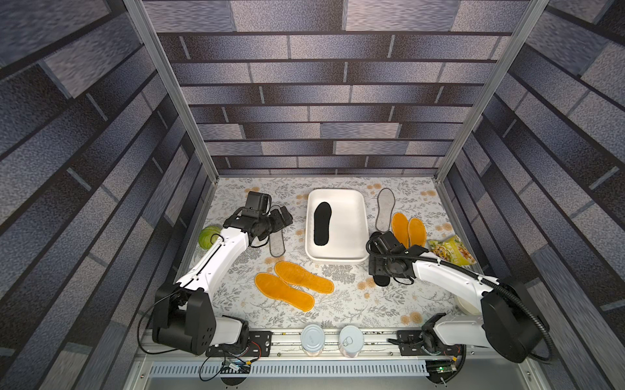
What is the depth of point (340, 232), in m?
1.011
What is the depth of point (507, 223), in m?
0.832
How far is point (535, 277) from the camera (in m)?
0.726
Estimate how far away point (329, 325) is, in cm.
79.3
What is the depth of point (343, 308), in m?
0.829
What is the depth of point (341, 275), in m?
0.902
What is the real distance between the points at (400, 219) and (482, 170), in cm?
37.6
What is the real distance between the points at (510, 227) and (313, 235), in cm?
71.0
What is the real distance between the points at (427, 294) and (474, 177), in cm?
54.0
